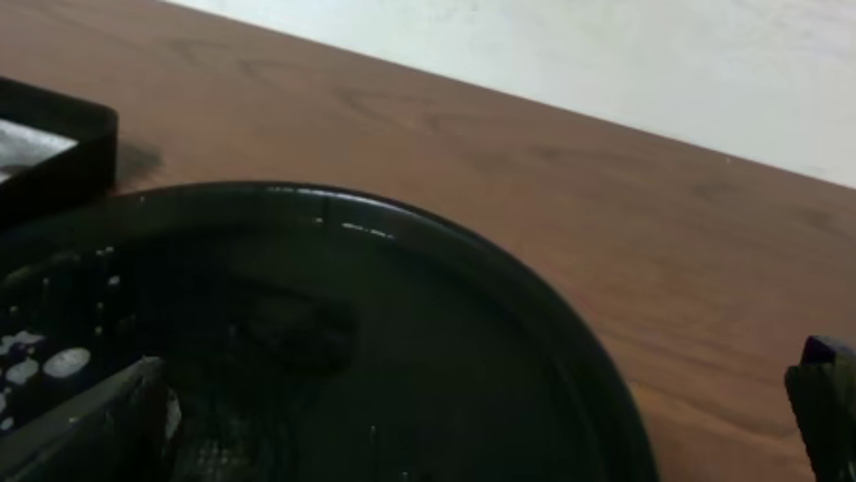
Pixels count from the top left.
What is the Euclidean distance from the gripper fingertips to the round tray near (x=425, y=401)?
About 211 millimetres from the round tray near (x=425, y=401).
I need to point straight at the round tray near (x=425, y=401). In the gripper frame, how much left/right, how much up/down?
It's 21 millimetres left and 148 millimetres down.
